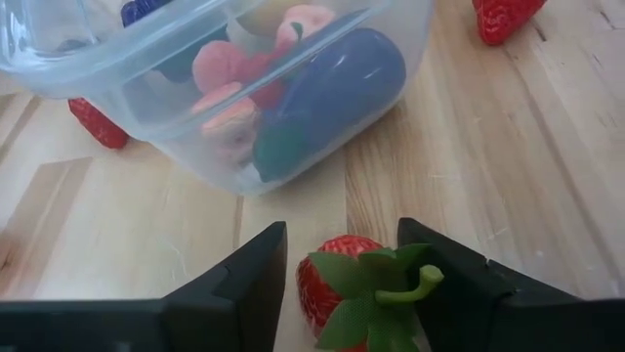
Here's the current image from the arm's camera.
1. How far the fingers are from the red strawberry located at (348, 287)? Report lengths in inches. Answer in a sentence.
The gap between the jaw tips and the red strawberry located at (348, 287) is about 1.2 in.
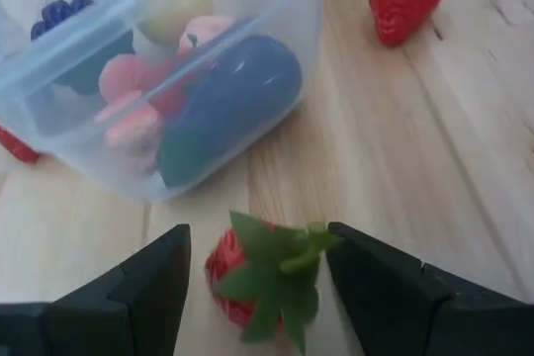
2. How far the fingers are from the strawberry located at (264, 272)? Report lengths in inches. Answer in a sentence.
The gap between the jaw tips and the strawberry located at (264, 272) is about 0.9 in.
